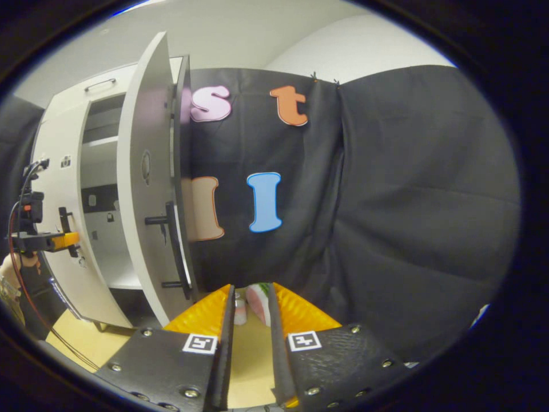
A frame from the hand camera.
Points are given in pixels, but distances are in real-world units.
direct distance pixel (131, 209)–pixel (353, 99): 34.4 in
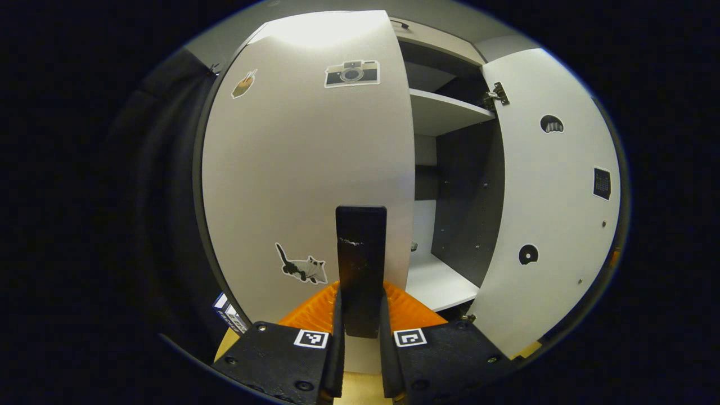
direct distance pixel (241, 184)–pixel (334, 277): 6.6 in
